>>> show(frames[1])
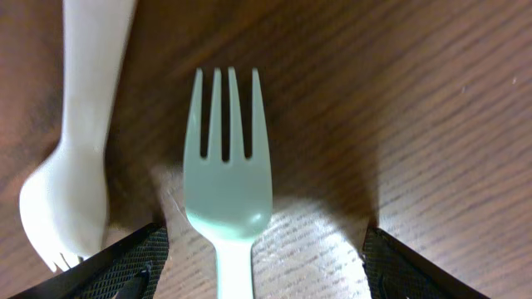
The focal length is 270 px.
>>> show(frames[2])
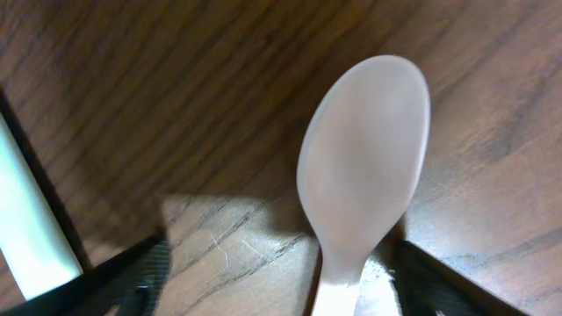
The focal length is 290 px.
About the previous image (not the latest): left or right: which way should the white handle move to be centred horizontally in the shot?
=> right
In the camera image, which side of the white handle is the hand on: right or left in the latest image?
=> right
